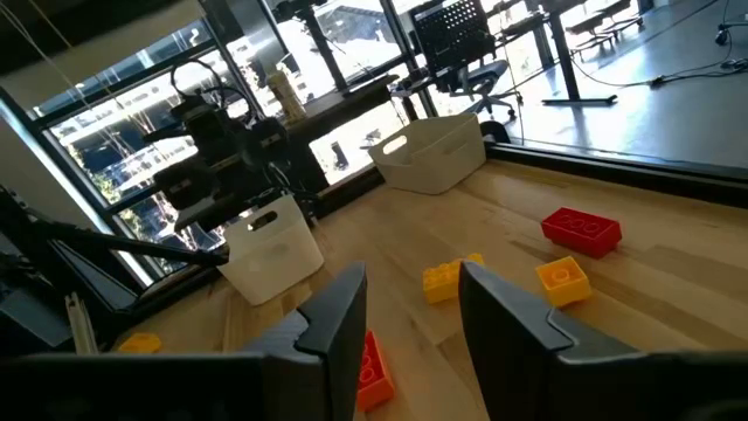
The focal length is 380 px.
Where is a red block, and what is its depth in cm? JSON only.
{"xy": [577, 229], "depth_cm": 34.9}
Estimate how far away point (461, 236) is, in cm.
47.1
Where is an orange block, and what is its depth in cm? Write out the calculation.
Location: (565, 280)
Opposite edges: (557, 260), (570, 301)
Apparent size = sqrt((570 - 557)^2 + (301 - 260)^2) = 43 px
Actual size ≈ 3.6 cm
Depth = focal length * actual size / apparent size = 380 * 3.6 / 43 = 31.8 cm
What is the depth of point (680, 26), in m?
3.520
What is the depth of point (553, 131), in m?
2.770
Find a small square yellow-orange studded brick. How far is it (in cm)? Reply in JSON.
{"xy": [144, 343], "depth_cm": 57.6}
